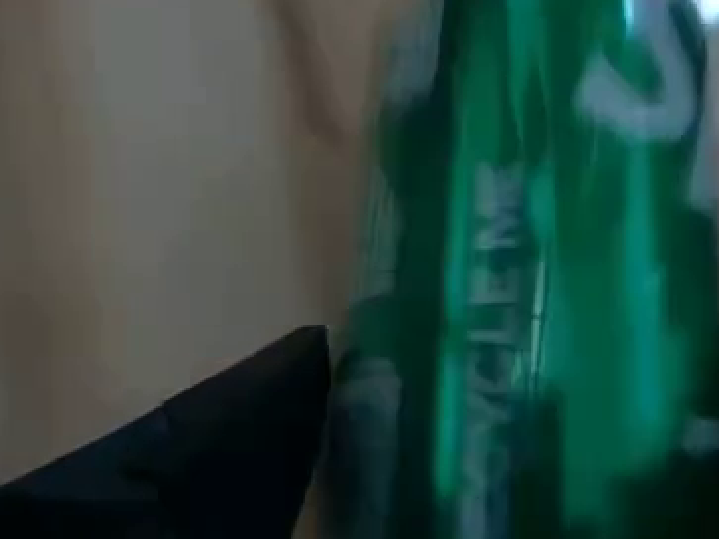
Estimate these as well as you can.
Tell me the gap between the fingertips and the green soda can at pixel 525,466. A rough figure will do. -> Estimated at 3 cm.
